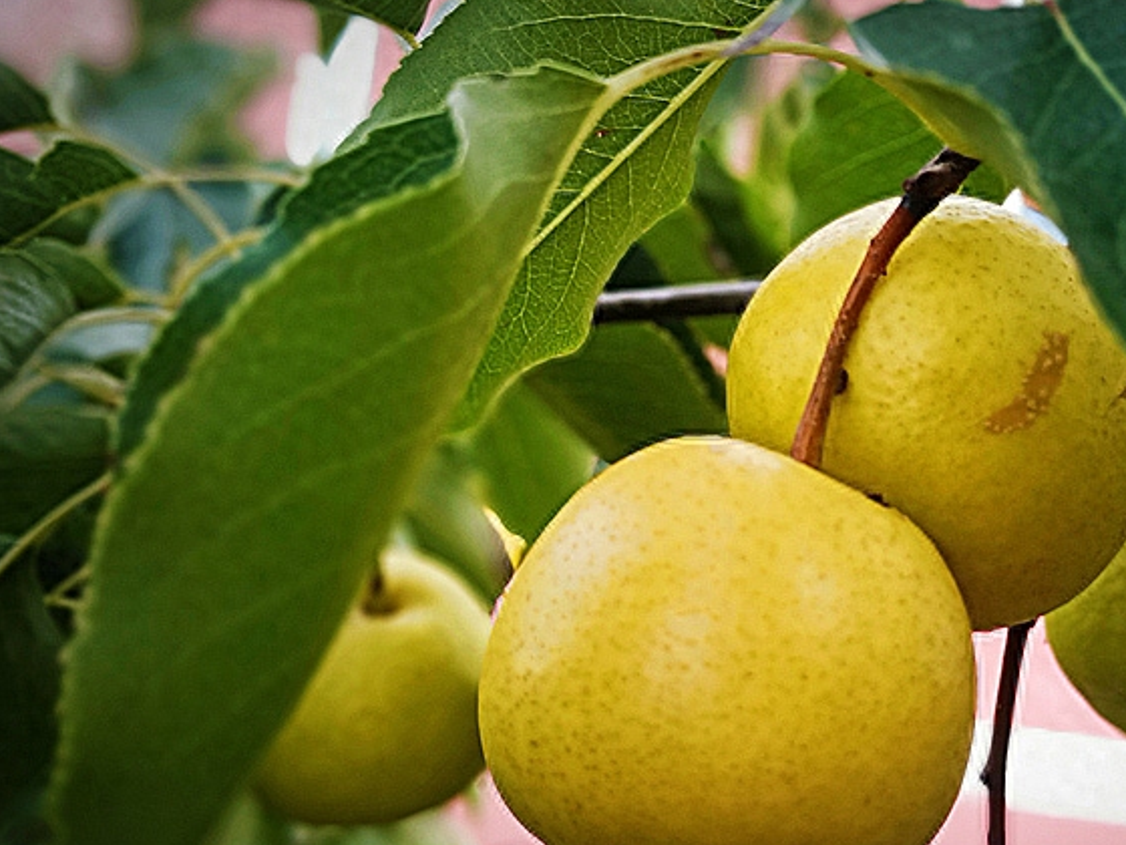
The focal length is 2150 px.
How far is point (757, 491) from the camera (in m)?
0.29
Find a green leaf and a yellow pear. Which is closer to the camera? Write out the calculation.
Green leaf: pixel (618, 147), depth ≈ 32.4 cm
Yellow pear: pixel (732, 674), depth ≈ 27.9 cm
Depths: 27.9 < 32.4
Answer: yellow pear
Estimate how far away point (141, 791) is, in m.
0.23
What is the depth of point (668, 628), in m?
0.28
